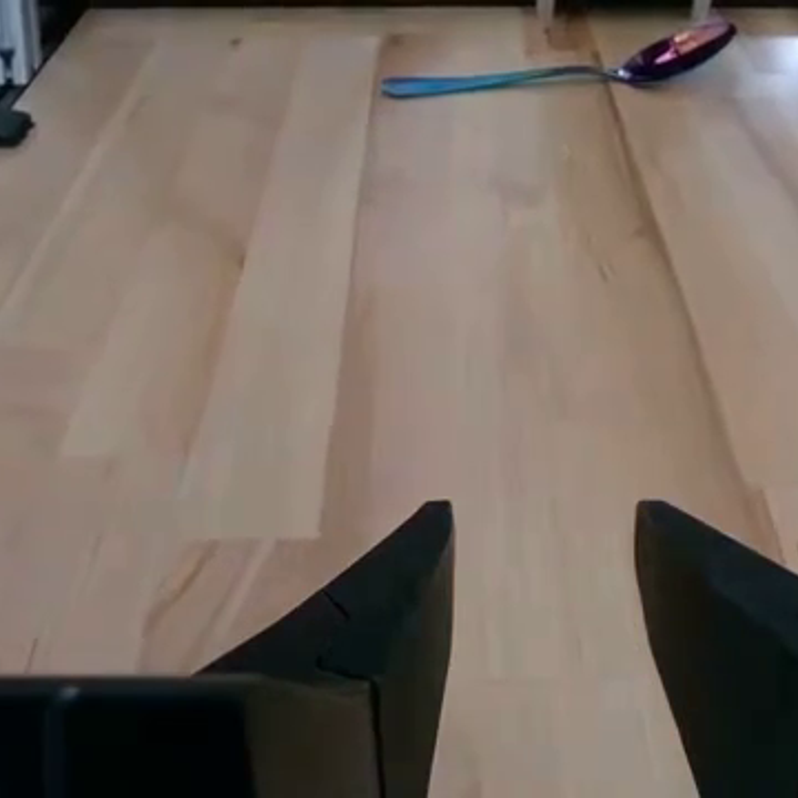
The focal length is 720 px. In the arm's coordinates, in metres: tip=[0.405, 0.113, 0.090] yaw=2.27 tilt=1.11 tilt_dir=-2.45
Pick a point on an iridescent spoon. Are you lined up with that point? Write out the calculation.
Iridescent spoon: at (677, 54)
Spot straight below the gripper: (523, 744)
Gap right in the picture ≈ 0.098 m
Gap up in the picture ≈ 0.365 m
Picture right, in the arm's axes = (cos(yaw), sin(yaw)) = (cos(2.27), sin(2.27)) = (-0.644, 0.765)
Picture up, in the arm's axes = (-sin(yaw), cos(yaw)) = (-0.765, -0.644)
Move = gap right · picture right + gap up · picture up = 0.098 · (-0.644, 0.765) + 0.365 · (-0.765, -0.644) = (-0.342, -0.160) m
Goal = tip + move = (0.405, 0.113) + (-0.342, -0.160) = (0.063, -0.047) m
Length of the move = √((-0.342)² + (-0.160)²) = 0.378 m
Lined up (within 0.02 m)? 0.378 ≥ 0.02, so no
